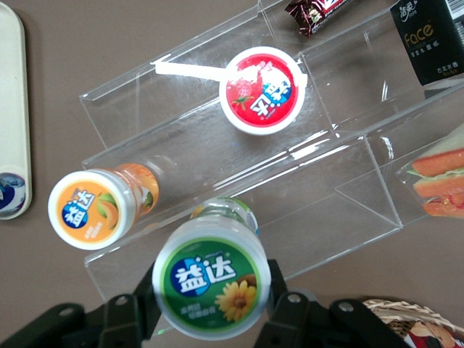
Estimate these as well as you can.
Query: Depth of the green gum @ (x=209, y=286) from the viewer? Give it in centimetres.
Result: That's 12.2 cm.
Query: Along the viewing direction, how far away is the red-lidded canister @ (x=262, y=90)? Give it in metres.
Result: 0.177 m from the camera.
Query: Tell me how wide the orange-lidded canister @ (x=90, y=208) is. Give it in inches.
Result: 2.1 in wide.
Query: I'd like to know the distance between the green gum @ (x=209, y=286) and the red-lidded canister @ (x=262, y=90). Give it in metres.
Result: They're about 0.119 m apart.
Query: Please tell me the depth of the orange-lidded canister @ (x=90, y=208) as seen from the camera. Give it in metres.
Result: That's 0.187 m.
